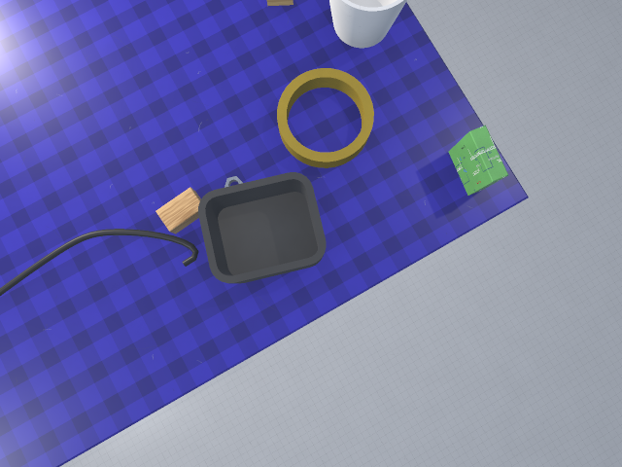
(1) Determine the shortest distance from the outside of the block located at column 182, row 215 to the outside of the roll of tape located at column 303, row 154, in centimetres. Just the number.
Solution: 10.0
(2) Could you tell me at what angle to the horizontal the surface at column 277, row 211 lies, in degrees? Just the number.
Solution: 0
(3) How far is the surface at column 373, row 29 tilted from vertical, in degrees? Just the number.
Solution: 8
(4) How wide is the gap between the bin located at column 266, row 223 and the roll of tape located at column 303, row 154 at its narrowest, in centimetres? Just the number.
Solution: 2.4
